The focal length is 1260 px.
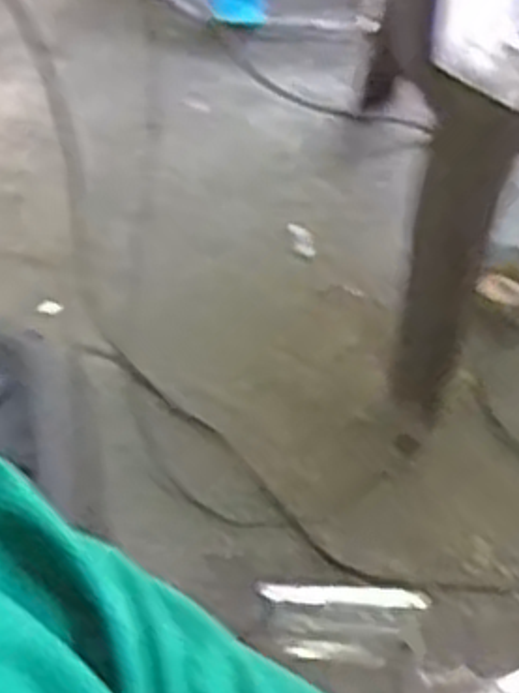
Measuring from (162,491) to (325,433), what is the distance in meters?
0.185

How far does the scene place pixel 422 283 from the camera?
110.1 cm

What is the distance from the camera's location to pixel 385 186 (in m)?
1.371

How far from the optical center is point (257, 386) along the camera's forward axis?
128.0 cm

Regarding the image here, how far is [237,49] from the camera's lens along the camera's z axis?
1531 mm

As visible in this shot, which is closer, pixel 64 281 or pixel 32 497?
pixel 32 497

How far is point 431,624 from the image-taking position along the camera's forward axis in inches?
43.62

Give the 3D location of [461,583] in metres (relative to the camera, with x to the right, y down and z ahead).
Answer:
(0.187, 0.220, 1.168)

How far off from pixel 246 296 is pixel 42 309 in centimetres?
21.6

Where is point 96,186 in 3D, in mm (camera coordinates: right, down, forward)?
(-176, -171, 1363)

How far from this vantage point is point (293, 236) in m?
1.377

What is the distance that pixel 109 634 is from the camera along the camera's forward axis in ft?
1.089

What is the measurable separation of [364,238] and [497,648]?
47.1 centimetres

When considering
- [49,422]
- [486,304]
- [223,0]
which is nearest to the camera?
[49,422]

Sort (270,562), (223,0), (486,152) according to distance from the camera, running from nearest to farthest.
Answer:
(486,152), (270,562), (223,0)

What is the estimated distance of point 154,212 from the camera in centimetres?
136.8

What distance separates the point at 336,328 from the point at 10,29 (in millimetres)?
483

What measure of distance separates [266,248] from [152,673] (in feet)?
3.468

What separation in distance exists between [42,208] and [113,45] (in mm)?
296

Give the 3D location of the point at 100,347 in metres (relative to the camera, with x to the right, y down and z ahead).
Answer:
(-0.164, 0.001, 1.291)

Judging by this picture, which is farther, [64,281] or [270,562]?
[64,281]

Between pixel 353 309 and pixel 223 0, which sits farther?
pixel 223 0

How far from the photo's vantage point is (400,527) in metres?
1.193
